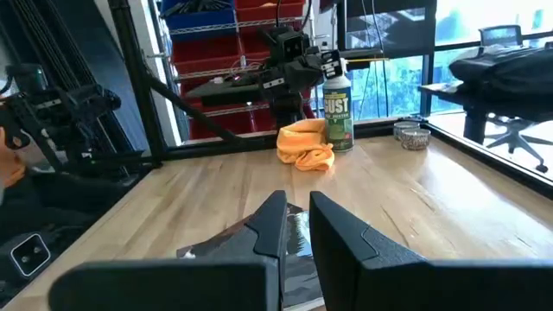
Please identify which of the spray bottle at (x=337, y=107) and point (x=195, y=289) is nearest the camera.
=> point (x=195, y=289)
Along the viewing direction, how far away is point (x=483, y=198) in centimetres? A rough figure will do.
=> around 42 centimeters
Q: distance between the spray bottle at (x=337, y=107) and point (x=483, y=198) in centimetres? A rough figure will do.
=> around 33 centimeters
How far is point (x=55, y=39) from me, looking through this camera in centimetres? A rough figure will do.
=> around 229 centimeters
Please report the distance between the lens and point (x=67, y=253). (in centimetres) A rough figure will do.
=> around 41 centimeters
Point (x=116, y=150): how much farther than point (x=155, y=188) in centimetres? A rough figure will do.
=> around 204 centimeters
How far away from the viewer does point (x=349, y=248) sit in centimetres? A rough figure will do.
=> around 7 centimeters
